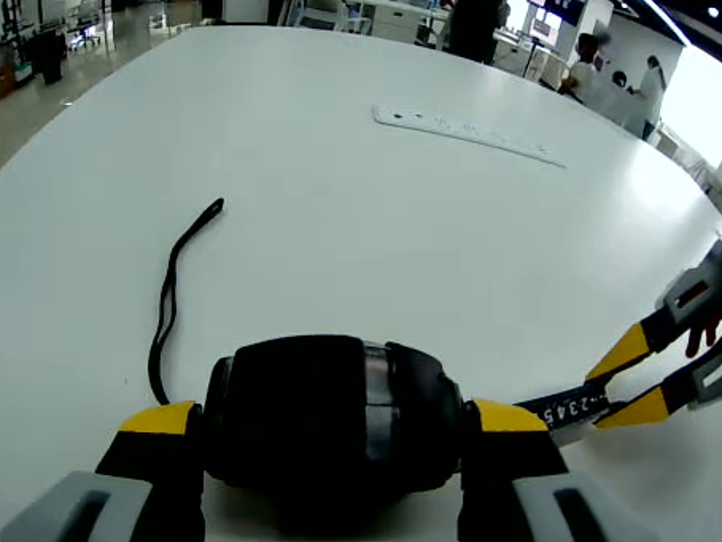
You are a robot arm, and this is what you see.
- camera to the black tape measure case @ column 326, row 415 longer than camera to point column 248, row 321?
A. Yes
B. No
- B
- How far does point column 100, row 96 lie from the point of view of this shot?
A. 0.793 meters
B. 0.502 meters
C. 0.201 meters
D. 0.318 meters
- D
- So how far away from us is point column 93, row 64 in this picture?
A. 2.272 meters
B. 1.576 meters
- A
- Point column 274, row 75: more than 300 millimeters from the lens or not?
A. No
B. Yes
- B
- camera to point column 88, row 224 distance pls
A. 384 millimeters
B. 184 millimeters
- B
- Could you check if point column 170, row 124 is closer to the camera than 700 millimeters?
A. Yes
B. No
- A
